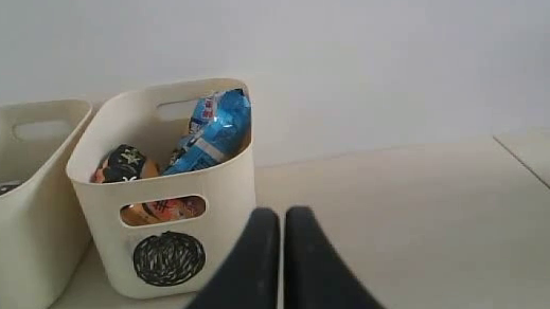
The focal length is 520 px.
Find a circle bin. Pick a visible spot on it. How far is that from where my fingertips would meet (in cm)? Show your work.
Where the fingertips would meet: pixel (285, 241), depth ≈ 12.0 cm
Circle bin: pixel (194, 244), depth ≈ 50.4 cm
Ahead = object depth - fingertip depth = 50.4 - 12.0 = 38.4 cm
Right of the fingertips ≈ -8.9 cm
Down from the fingertips ≈ 10.5 cm
Total distance = √(ahead² + right² + down²) = √(38.4² + (-8.9)² + 10.5²) = 40.8 cm
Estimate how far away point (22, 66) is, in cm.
67.6
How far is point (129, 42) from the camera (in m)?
0.675
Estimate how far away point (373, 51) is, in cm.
70.9
